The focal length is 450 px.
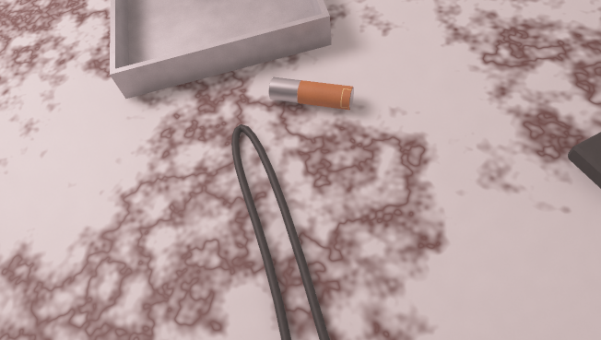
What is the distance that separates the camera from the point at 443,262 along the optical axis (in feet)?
0.934

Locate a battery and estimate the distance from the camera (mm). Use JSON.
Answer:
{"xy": [312, 93], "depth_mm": 345}

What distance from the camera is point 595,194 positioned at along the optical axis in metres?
0.298

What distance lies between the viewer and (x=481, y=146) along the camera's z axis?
12.77 inches

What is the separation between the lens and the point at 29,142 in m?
0.372

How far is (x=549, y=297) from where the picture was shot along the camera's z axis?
0.882 ft

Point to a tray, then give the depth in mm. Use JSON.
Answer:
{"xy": [196, 16], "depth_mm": 428}

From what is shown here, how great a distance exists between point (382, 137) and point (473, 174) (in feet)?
0.220

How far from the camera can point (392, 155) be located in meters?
0.328

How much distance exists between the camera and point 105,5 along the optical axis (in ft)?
1.508

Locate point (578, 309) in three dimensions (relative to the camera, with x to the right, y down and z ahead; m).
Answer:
(0.155, 0.078, 0.264)

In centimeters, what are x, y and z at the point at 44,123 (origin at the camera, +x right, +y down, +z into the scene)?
(-22.9, -4.1, 38.1)

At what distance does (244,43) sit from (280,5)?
7.9 centimetres

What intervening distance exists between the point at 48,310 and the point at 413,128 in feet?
0.948

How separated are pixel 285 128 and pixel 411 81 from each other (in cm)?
10.7

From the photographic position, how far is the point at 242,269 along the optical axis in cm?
29.4
